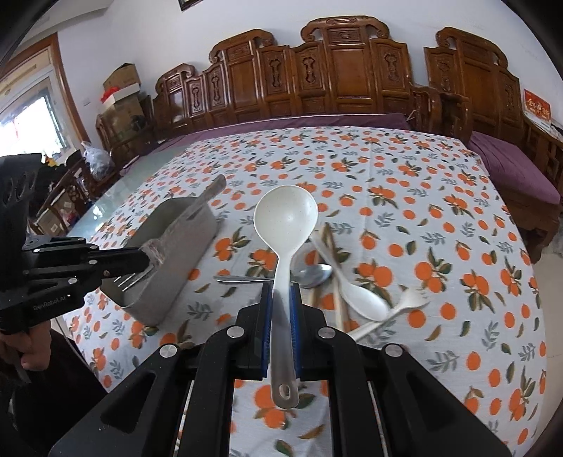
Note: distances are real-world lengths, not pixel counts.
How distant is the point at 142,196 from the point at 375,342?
0.670 m

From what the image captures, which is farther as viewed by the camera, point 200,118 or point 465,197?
point 200,118

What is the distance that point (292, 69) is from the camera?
102.7cm

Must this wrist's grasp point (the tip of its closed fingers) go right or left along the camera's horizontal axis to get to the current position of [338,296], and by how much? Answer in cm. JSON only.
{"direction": "right", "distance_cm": 6.1}

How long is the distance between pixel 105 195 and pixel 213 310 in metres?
0.895

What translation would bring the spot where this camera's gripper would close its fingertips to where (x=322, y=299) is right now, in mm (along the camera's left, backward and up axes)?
(-44, -95, -30)

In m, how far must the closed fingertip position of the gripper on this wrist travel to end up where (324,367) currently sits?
0.065

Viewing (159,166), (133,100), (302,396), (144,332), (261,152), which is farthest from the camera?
(133,100)

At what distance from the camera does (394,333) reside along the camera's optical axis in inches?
6.97

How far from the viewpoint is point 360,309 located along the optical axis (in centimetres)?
20.3

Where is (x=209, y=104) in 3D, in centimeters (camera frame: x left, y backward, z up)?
(53.8, -136.1, 101.2)

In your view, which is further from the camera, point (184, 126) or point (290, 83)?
point (184, 126)

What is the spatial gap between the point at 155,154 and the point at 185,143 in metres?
0.454

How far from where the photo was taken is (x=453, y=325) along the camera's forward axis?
0.521 feet

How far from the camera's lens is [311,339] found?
0.259ft

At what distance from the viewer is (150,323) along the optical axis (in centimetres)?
22.9

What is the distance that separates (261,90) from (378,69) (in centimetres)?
74.2

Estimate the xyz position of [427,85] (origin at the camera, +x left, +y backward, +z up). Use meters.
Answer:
(-0.846, -0.799, 0.874)

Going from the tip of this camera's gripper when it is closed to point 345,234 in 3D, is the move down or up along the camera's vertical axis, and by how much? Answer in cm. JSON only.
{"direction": "up", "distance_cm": 4.0}

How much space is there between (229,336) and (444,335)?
212 millimetres

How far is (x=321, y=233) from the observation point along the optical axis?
0.289 metres

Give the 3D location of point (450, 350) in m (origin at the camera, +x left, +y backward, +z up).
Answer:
(-0.169, -0.143, -0.112)

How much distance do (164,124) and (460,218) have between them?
2.206 meters

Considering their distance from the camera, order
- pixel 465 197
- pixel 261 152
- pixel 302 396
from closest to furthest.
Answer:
pixel 302 396 < pixel 465 197 < pixel 261 152

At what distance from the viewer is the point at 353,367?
59 millimetres

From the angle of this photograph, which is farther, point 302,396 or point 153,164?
point 153,164

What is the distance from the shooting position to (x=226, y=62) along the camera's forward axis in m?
1.120
